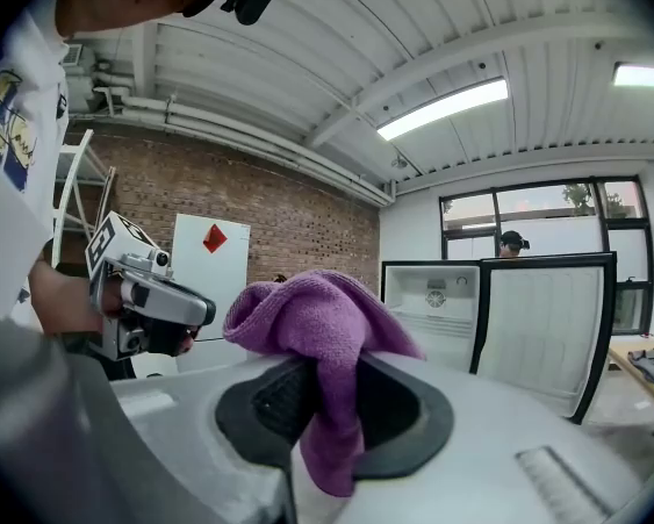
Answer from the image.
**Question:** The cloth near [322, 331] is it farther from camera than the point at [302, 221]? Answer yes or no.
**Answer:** No.

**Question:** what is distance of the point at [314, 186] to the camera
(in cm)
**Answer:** 224.8 cm.

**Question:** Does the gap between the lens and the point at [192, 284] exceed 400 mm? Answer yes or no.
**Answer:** Yes.

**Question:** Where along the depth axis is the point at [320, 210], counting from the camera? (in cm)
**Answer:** 231.4 cm.

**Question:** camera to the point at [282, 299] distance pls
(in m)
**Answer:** 0.094 m.

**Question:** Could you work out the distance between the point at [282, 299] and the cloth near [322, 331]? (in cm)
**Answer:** 2.9 cm.

